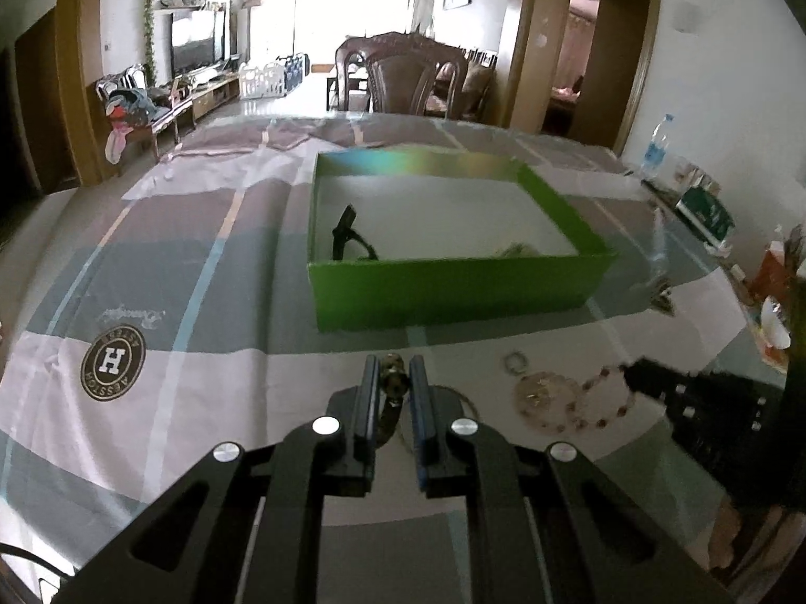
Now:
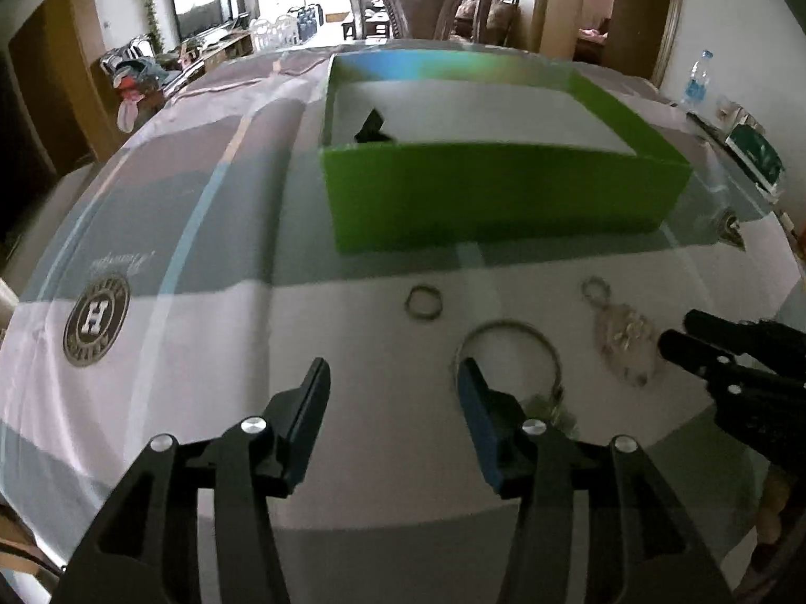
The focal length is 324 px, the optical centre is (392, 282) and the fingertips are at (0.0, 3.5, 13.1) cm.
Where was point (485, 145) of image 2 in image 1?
[435, 261]
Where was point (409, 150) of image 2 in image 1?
[376, 267]
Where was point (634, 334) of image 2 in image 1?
[548, 394]
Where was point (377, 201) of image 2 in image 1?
[349, 298]
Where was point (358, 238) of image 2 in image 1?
[334, 321]
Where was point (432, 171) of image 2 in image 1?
[389, 280]
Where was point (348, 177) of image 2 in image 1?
[329, 283]
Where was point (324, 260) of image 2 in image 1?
[308, 335]
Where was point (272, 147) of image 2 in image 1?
[263, 227]
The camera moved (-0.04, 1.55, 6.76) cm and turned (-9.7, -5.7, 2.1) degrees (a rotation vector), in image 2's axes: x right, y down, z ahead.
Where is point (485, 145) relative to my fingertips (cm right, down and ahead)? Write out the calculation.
In image 1: (435, 261)
Lens distortion: too large to triangulate
Depth by eye: about 14.6 cm
Right of the camera: about 4.6 cm
Down from the camera: about -6.8 cm
Offset = (right, down, depth) - fingertips = (4.6, -6.8, 14.6) - (0.0, 3.5, 13.1) = (4.6, -10.3, 1.5) cm
Would the fingertips close on that exact spot? no
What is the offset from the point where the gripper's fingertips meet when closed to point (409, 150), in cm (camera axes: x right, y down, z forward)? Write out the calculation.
In image 1: (376, 267)
Lens distortion: too large to triangulate
Depth by eye: about 14.5 cm
Right of the camera: about 0.8 cm
Down from the camera: about -6.3 cm
Offset = (right, down, depth) - fingertips = (0.8, -6.3, 14.5) - (0.0, 3.5, 13.1) = (0.8, -9.8, 1.4) cm
Would the fingertips close on that exact spot? no
